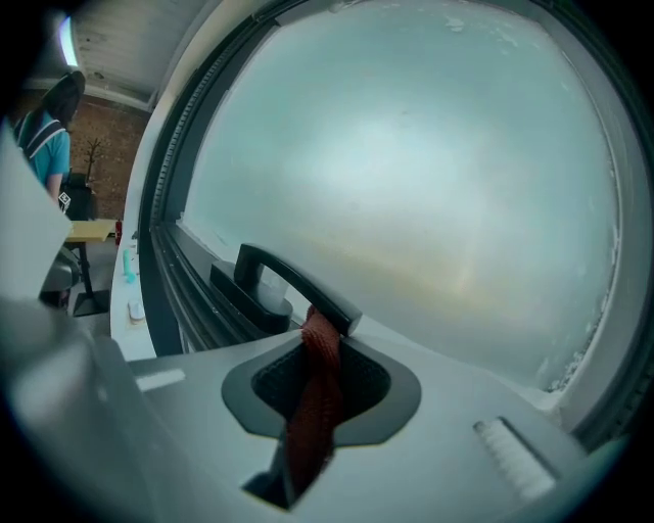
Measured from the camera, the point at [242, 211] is 18.7 centimetres away.
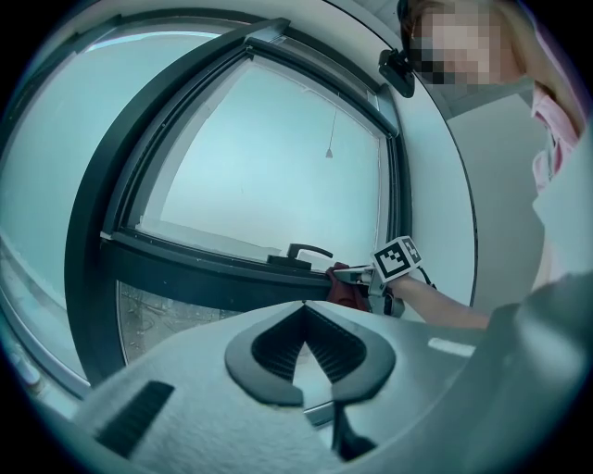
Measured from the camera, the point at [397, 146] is 57.1 centimetres away.
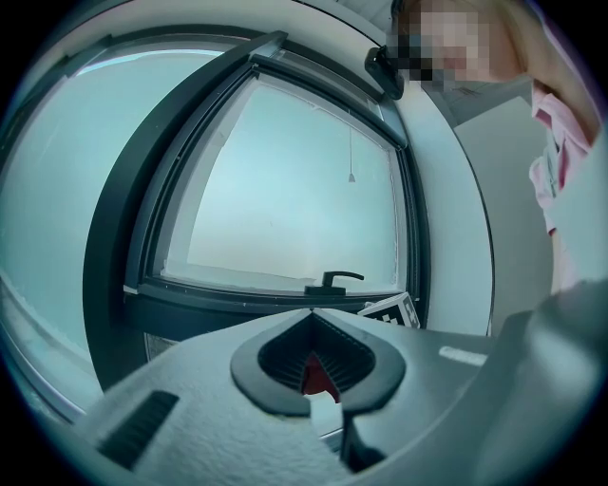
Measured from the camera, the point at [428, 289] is 47.1 centimetres away.
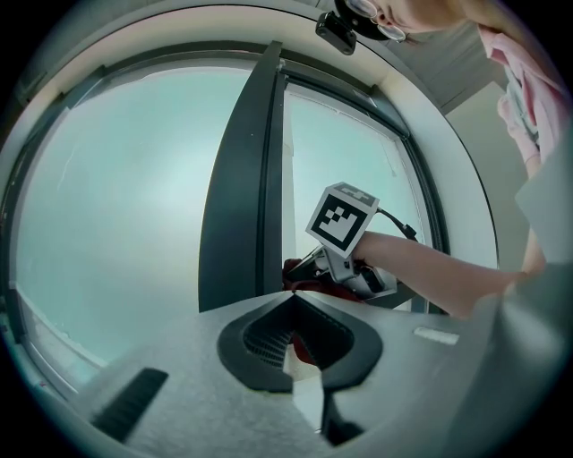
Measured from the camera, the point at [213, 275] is 14.9 centimetres away.
